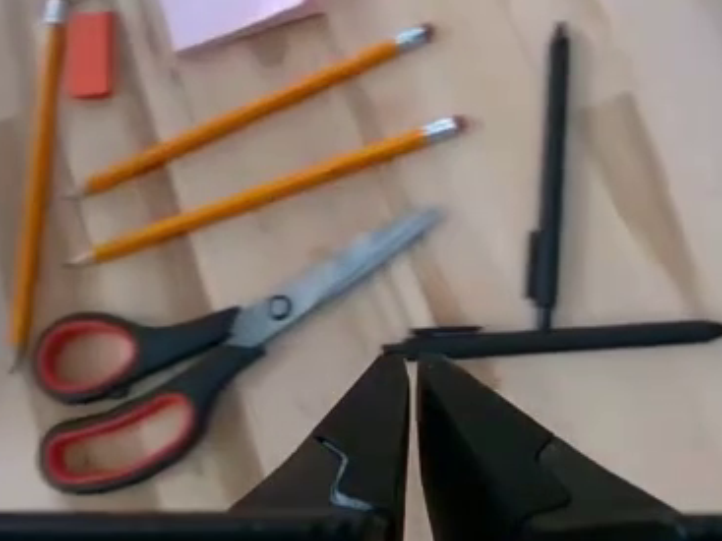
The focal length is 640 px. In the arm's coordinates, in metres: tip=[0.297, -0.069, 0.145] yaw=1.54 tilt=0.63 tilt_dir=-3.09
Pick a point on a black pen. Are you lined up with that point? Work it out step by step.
Black pen: at (545, 239)
Spot straight below the gripper: (415, 428)
Offset right in the picture ≈ 0.058 m
Offset up in the picture ≈ 0.078 m
Picture right, in the arm's axes = (cos(yaw), sin(yaw)) = (cos(1.54), sin(1.54)) = (0.031, 1.000)
Picture up, in the arm's axes = (-sin(yaw), cos(yaw)) = (-1.000, 0.031)
Move = offset right × picture right + offset up × picture up = 0.058 × (0.031, 1.000) + 0.078 × (-1.000, 0.031) = (-0.076, 0.060) m
New position = tip + move = (0.297, -0.069) + (-0.076, 0.060) = (0.221, -0.009) m
Distance to move = √((-0.076)² + 0.060²) = 0.097 m
Lined up (within 0.02 m)? 0.097 ≥ 0.02, so no
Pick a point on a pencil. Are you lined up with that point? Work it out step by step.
Pencil: at (441, 130)
Spot straight below the gripper: (415, 428)
Offset right in the picture ≈ 0.015 m
Offset up in the picture ≈ 0.130 m
Picture right, in the arm's axes = (cos(yaw), sin(yaw)) = (cos(1.54), sin(1.54)) = (0.031, 1.000)
Picture up, in the arm's axes = (-sin(yaw), cos(yaw)) = (-1.000, 0.031)
Move = offset right × picture right + offset up × picture up = 0.015 × (0.031, 1.000) + 0.130 × (-1.000, 0.031) = (-0.130, 0.019) m
New position = tip + move = (0.297, -0.069) + (-0.130, 0.019) = (0.167, -0.050) m
Distance to move = √((-0.130)² + 0.019²) = 0.131 m
Lined up (within 0.02 m)? 0.131 ≥ 0.02, so no
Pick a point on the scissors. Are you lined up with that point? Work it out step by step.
Scissors: at (231, 333)
Spot straight below the gripper: (415, 428)
Offset right in the picture ≈ -0.076 m
Offset up in the picture ≈ 0.040 m
Picture right, in the arm's axes = (cos(yaw), sin(yaw)) = (cos(1.54), sin(1.54)) = (0.031, 1.000)
Picture up, in the arm's axes = (-sin(yaw), cos(yaw)) = (-1.000, 0.031)
Move = offset right × picture right + offset up × picture up = -0.076 × (0.031, 1.000) + 0.040 × (-1.000, 0.031) = (-0.042, -0.075) m
New position = tip + move = (0.297, -0.069) + (-0.042, -0.075) = (0.255, -0.144) m
Distance to move = √((-0.042)² + (-0.075)²) = 0.086 m
Lined up (within 0.02 m)? 0.086 ≥ 0.02, so no
